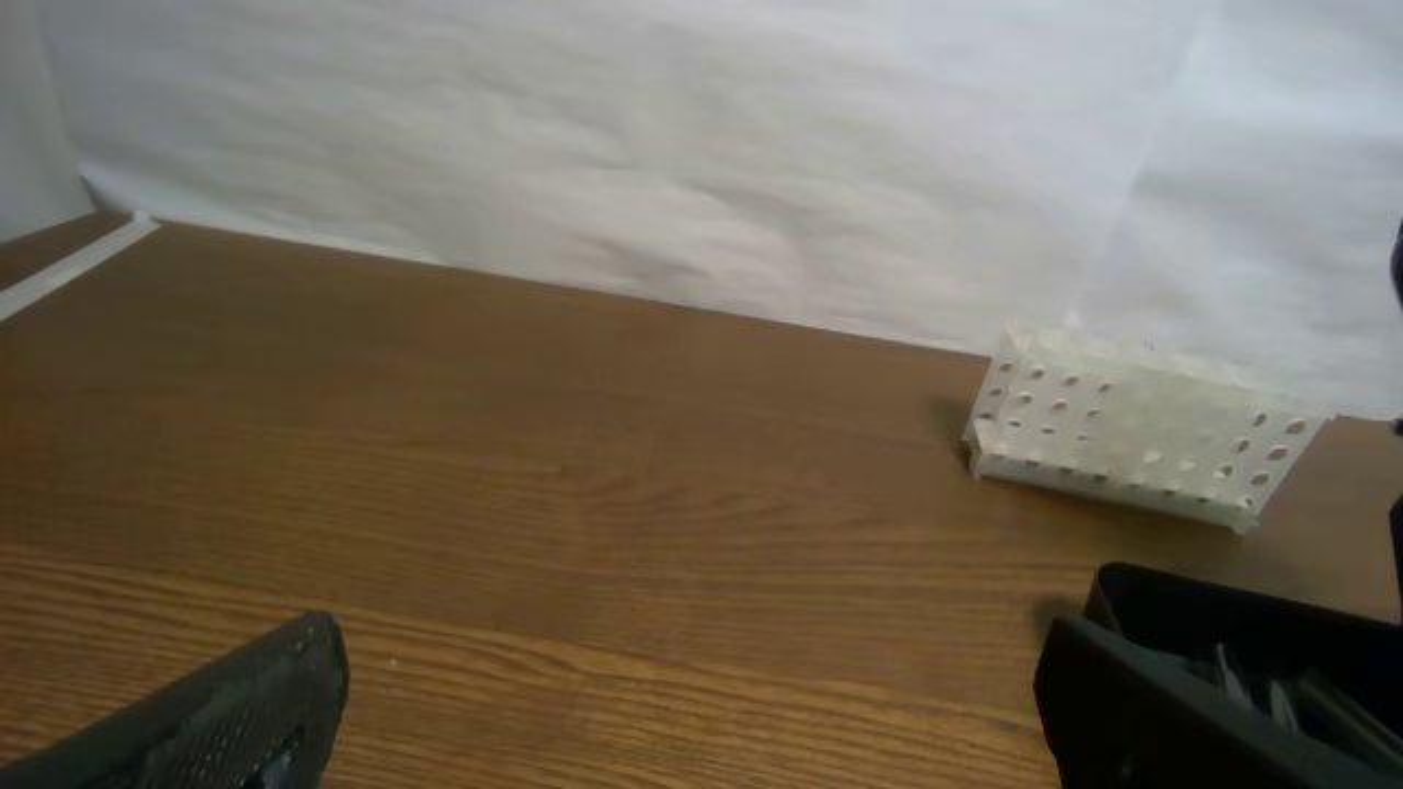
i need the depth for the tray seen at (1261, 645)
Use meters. The depth is 0.341m.
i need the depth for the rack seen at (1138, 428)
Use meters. The depth is 0.452m.
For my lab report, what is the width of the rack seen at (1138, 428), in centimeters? Close to 10.2cm.
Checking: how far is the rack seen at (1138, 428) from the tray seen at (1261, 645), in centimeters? Approximately 15.0cm.
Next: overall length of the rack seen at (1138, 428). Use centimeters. I'd put the rack seen at (1138, 428) at 19.6cm.
